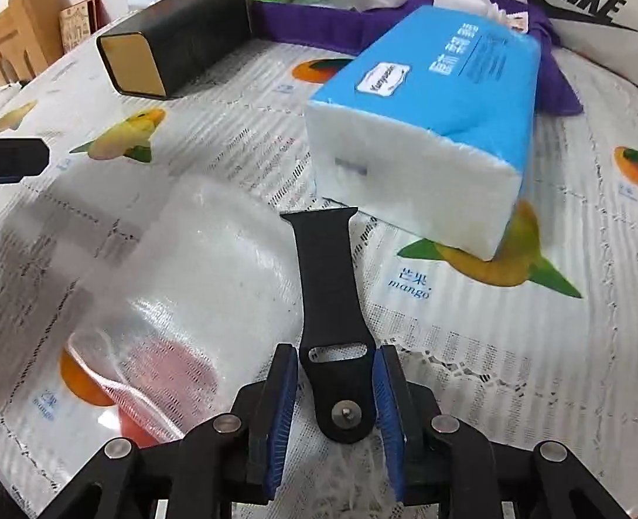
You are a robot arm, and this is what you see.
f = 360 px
### Looking at this photo, what's the depth of the surface at x=330, y=450 (centimetres)?
about 11.1 cm

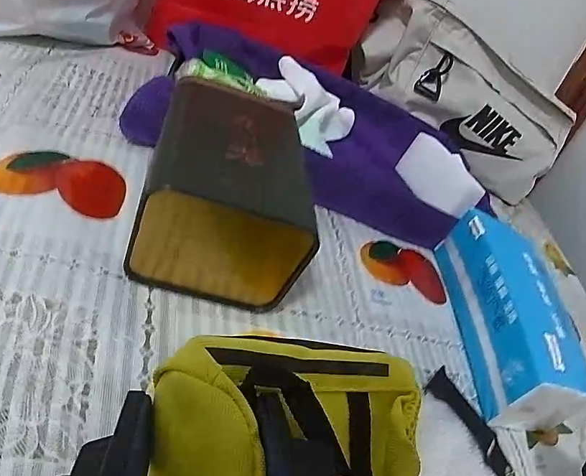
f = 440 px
### Looking at this photo, what's the depth of the surface at x=10, y=54 (centimetres)?
about 30.5 cm

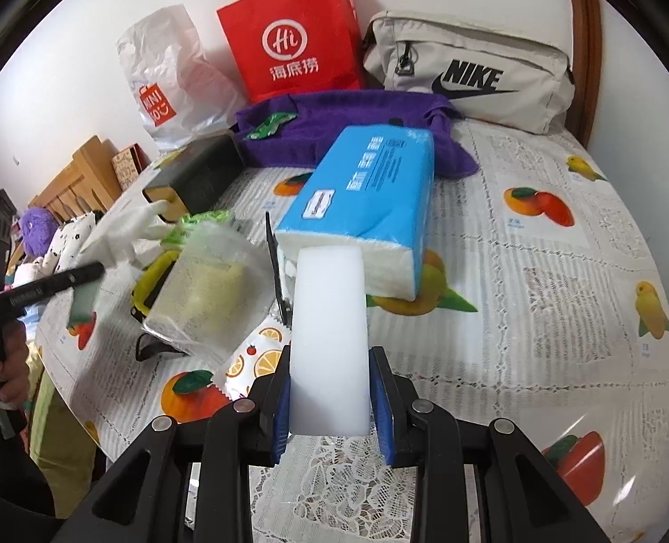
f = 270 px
### Looking at this photo, what's the depth of the surface at x=151, y=372 (centimetres)?
about 18.1 cm

